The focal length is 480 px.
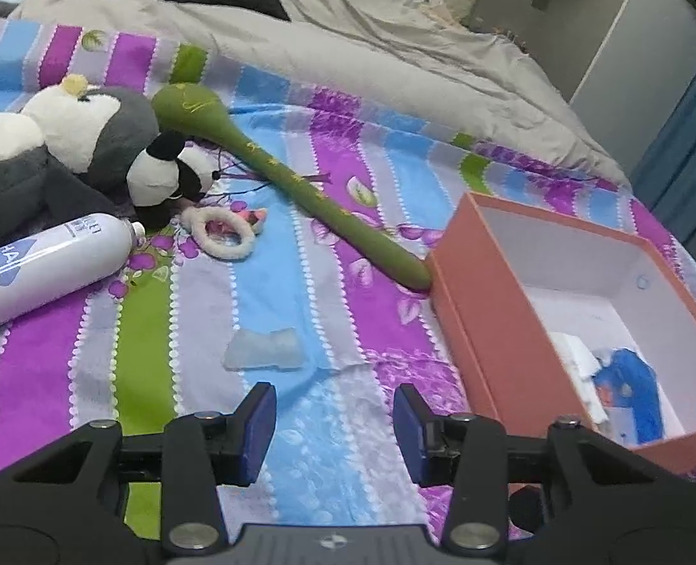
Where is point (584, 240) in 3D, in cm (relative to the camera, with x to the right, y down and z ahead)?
(31.3, -5.5, 57.7)

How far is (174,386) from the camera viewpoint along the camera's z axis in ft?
1.11

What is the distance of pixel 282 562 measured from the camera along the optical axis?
5.5 cm

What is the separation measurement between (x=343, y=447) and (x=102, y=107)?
396 millimetres

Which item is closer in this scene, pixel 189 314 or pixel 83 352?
pixel 83 352

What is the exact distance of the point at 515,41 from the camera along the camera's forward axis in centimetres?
202.4

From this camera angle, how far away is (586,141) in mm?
1084

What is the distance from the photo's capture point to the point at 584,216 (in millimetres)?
860

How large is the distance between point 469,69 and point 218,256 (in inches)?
33.91

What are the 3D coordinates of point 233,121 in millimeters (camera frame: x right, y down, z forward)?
(-154, -218, 606)

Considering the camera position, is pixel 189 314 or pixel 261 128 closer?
pixel 189 314

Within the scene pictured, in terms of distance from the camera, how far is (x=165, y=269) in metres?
0.43

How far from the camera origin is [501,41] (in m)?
1.29

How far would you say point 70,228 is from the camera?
0.36 meters

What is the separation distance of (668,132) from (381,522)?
8.876 ft

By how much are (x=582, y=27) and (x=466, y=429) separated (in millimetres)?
2348

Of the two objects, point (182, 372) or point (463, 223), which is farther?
point (463, 223)
